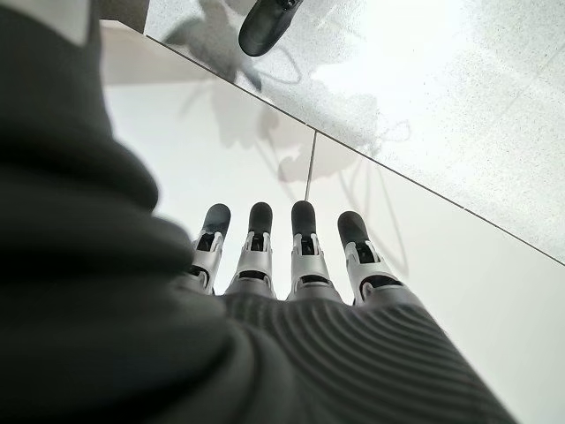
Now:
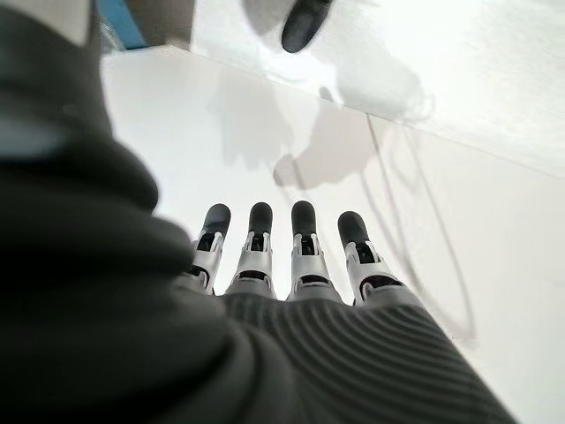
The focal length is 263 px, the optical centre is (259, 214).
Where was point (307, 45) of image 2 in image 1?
[267, 51]
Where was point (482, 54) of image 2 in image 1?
[430, 92]
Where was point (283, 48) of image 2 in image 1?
[242, 49]
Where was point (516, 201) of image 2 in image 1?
[441, 238]
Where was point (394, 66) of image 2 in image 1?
[349, 89]
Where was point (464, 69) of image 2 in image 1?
[413, 104]
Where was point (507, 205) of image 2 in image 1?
[431, 241]
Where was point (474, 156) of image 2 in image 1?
[410, 189]
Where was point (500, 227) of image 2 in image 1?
[419, 263]
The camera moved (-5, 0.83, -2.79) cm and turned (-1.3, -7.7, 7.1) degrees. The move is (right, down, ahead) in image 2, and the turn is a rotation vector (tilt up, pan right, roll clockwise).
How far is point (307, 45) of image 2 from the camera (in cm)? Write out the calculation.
Same point in image 1: (267, 51)
Lens distortion: small
With the camera's turn undone = (267, 51) rotated by (1.3, 7.7, -7.1) degrees = (282, 39)
Disparity in x = 282 - 307 = -25 px
Pixels from centre = 282 - 259 = 23 px
Depth = (focal length * move right - pixels from centre * move ahead) / disparity = (263 * (-5) - 23 * (-2.79)) / (-25) = (-1315 - (-64.17)) / (-25) = -1250.83 / (-25) = 50.0 cm
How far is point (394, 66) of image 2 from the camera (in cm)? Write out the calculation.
Same point in image 1: (349, 89)
Lens distortion: small
With the camera's turn undone = (349, 89) rotated by (1.3, 7.7, -7.1) degrees = (374, 61)
Disparity in x = 374 - 394 = -20 px
Pixels from centre = 374 - 259 = 115 px
Depth = (focal length * move right - pixels from centre * move ahead) / disparity = (263 * (-5) - 115 * (-2.79)) / (-20) = (-1315 - (-320.85)) / (-20) = -994.15 / (-20) = 49.7 cm
